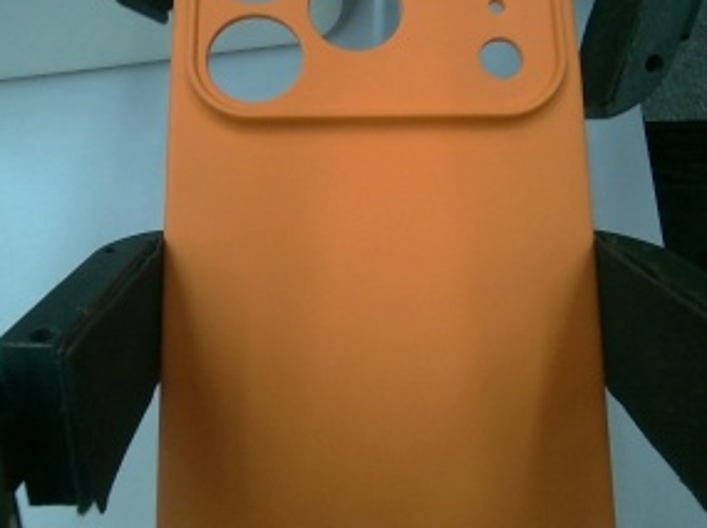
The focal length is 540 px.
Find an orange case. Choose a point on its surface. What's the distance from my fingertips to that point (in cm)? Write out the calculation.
Where the fingertips would meet: pixel (366, 266), depth ≈ 11.4 cm
Orange case: pixel (383, 382), depth ≈ 8.2 cm
Ahead = object depth − fingertip depth = 8.2 − 11.4 = -3.2 cm
Right of the fingertips ≈ 0.0 cm
Down from the fingertips ≈ 1.6 cm
Distance = √(ahead² + right² + down²) = √((-3.2)² + 0.0² + 1.6²) = 3.6 cm
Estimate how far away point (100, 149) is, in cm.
27.3
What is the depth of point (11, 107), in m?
0.299
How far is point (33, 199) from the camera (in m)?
0.270
